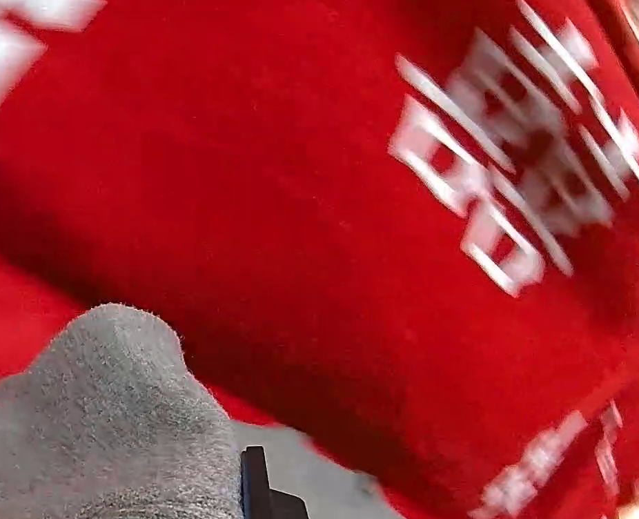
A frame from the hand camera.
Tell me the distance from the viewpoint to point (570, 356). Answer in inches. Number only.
16.8
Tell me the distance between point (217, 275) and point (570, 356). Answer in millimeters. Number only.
402
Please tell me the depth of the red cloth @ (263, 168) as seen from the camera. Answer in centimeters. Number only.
30.2
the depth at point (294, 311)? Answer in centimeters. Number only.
34.9
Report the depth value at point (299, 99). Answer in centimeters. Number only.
29.2
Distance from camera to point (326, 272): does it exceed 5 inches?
Yes
